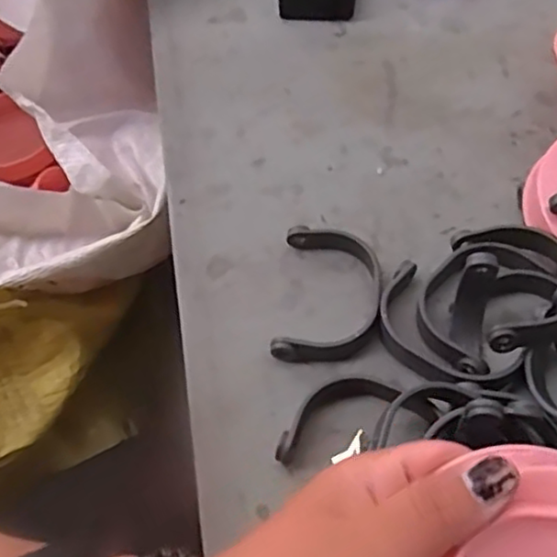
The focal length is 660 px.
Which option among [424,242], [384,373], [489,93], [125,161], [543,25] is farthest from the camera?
[125,161]

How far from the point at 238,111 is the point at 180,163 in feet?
0.180

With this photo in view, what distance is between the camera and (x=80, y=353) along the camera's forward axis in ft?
1.676

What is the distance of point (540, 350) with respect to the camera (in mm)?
318

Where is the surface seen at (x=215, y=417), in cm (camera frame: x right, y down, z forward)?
(-3.1, 6.7, 32.1)

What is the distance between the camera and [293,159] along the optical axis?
0.403m

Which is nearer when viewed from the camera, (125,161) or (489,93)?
(489,93)

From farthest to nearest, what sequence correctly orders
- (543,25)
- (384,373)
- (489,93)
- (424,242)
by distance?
(543,25) → (489,93) → (424,242) → (384,373)

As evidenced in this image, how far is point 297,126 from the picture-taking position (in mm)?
418

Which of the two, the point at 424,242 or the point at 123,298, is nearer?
the point at 424,242

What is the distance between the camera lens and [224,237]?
0.372 m

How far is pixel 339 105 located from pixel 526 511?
30.1 centimetres

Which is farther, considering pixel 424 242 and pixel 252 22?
pixel 252 22

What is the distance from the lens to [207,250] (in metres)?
0.366

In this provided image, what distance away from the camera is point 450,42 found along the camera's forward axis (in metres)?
0.453

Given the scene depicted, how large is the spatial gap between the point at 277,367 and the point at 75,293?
30.4cm

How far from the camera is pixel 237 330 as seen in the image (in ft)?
1.107

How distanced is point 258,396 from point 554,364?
5.65 inches

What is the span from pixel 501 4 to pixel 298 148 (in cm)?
20.7

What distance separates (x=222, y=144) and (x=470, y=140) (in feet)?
0.505

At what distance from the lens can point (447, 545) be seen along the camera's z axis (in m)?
0.180

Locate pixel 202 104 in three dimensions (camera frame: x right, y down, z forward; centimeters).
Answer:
(-5.0, -11.5, 43.4)

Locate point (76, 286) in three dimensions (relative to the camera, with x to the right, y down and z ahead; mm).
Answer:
(-168, 7, 552)
